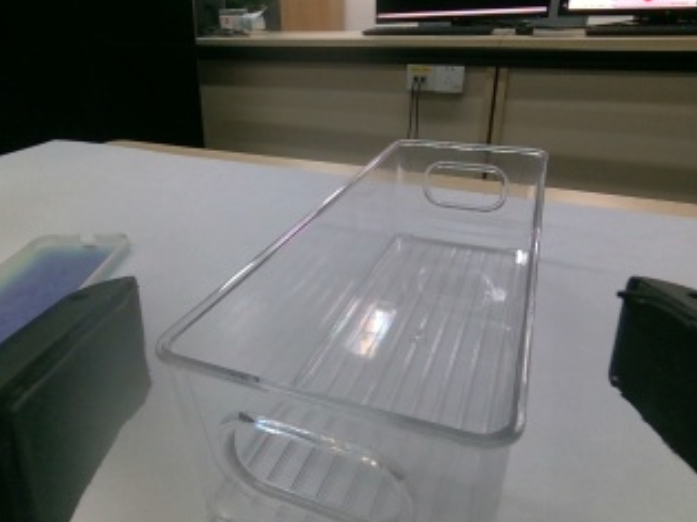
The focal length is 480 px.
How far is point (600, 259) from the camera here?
33.3 centimetres

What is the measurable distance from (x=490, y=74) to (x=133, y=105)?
1.062 meters

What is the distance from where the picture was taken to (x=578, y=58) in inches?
39.28

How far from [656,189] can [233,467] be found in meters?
1.568

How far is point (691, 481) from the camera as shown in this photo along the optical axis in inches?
7.18

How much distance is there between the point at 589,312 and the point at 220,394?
230mm

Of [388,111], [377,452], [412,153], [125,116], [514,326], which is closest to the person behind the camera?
[377,452]

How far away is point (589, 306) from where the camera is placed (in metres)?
0.285

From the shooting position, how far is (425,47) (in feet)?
3.631

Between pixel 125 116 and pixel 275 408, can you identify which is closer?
pixel 275 408

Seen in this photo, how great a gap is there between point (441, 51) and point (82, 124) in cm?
94.9

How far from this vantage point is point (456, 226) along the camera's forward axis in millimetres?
348

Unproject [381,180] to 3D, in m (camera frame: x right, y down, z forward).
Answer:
(0.021, -0.052, 0.309)

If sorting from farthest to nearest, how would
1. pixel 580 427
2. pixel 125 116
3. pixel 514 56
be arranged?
pixel 125 116 > pixel 514 56 > pixel 580 427

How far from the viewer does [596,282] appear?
308 millimetres

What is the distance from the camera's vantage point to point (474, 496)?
11.4cm

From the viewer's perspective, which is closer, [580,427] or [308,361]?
[580,427]

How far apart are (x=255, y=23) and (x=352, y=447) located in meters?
2.256

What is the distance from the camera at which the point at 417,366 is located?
241 mm

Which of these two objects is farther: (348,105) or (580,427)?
(348,105)

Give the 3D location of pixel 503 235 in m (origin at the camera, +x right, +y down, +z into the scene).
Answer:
(0.108, -0.018, 0.339)

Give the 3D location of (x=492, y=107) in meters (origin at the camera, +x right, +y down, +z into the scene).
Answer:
(0.430, -0.461, 1.450)

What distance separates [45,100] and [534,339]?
4.231ft
